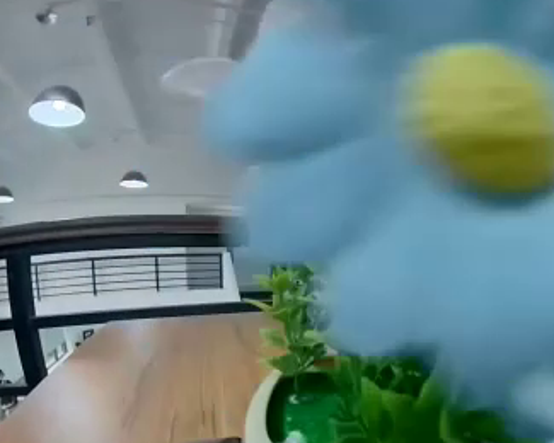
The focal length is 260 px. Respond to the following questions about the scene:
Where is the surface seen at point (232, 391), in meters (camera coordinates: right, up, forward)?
(-0.055, -0.170, 0.232)

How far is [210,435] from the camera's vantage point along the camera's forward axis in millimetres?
160

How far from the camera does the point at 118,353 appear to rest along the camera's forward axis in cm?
33.7

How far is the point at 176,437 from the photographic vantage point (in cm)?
15.8

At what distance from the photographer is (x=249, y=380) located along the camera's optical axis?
9.95 inches

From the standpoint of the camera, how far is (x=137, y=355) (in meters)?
0.332

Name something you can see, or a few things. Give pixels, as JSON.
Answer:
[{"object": "big blue flower", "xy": [479, 155]}]

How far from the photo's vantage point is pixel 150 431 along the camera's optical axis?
0.163m

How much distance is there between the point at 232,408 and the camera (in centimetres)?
20.0

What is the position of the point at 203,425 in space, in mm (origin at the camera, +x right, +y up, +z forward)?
(-72, -162, 174)

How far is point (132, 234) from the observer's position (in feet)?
2.059
